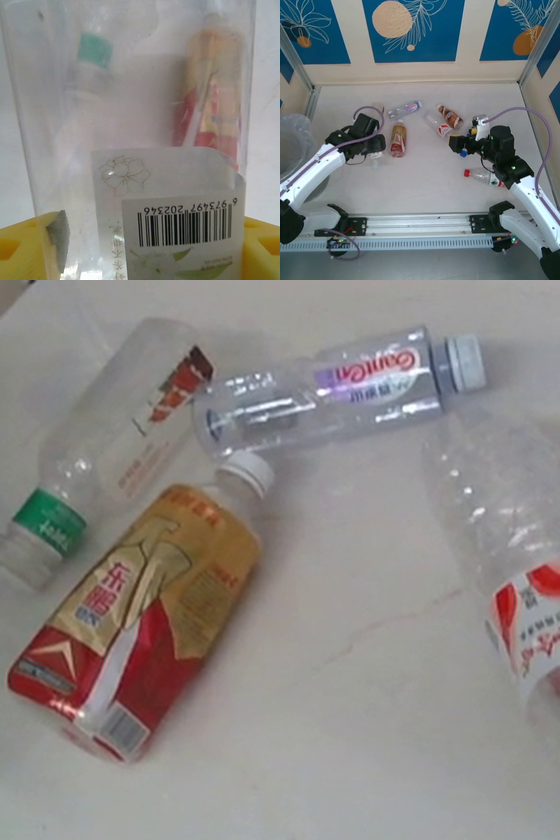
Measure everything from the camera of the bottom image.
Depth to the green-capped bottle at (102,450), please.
48.2 cm

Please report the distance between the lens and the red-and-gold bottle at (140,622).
37.9 cm

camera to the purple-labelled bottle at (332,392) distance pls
44.4 cm

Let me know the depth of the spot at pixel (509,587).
30.4 cm

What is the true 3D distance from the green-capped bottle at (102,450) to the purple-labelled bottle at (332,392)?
15.1 cm

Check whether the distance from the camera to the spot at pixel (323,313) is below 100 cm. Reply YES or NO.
YES

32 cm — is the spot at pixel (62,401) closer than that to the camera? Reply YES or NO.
NO

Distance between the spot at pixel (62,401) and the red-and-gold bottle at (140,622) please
33.1 cm

